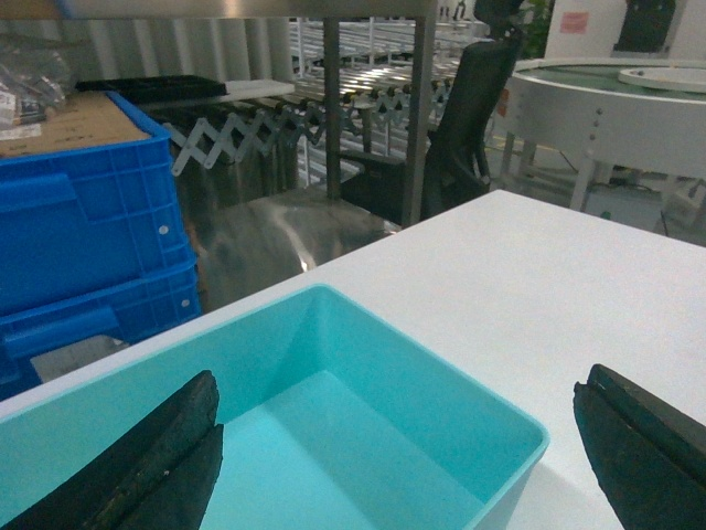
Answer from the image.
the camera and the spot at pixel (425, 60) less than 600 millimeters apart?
nope
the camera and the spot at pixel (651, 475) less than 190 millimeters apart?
yep
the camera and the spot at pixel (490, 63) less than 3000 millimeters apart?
yep
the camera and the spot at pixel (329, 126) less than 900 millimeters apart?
nope
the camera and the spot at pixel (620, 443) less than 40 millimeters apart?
nope
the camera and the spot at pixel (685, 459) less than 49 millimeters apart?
nope
